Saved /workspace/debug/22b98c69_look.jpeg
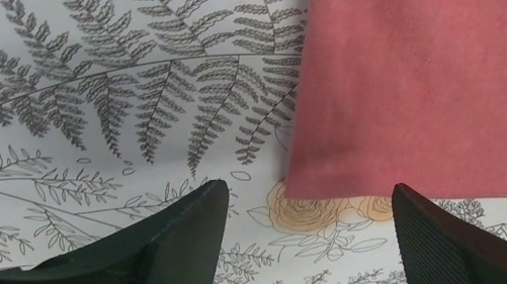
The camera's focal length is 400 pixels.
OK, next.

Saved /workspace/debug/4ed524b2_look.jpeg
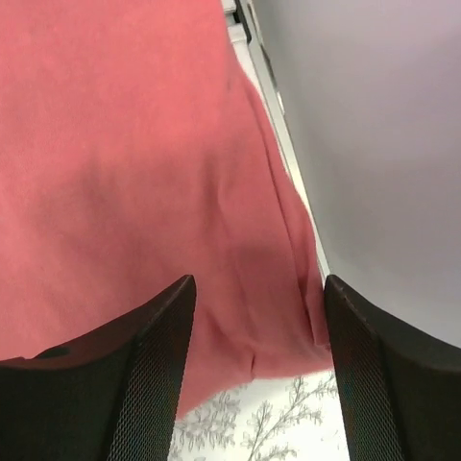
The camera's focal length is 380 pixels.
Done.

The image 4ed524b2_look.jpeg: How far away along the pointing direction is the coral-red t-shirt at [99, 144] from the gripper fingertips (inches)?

2 inches

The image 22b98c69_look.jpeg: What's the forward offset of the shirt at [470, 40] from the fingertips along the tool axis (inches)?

2 inches

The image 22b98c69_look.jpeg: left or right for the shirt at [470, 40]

right

